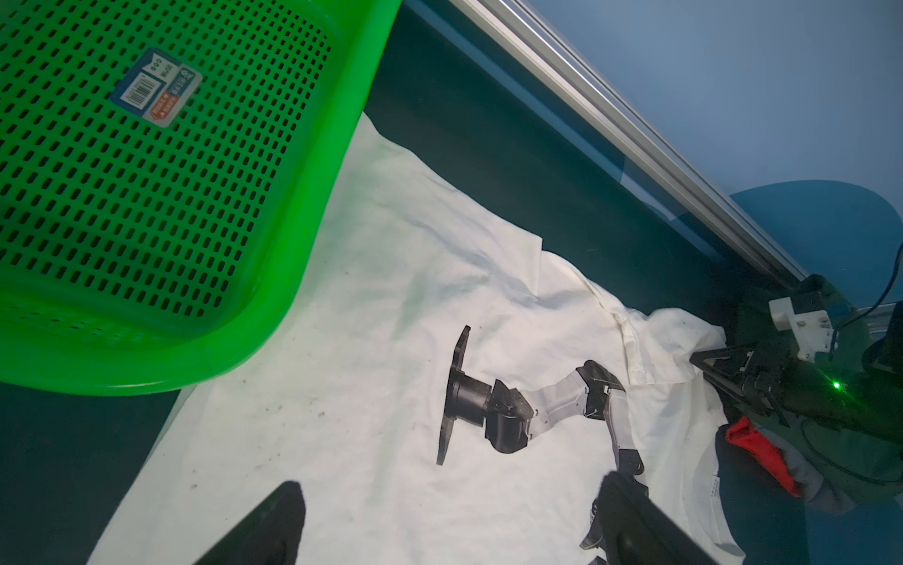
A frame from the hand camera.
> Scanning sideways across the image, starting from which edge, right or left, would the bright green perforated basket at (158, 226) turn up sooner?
left
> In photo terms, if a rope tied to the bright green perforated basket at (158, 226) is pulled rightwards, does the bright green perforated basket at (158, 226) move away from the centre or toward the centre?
toward the centre
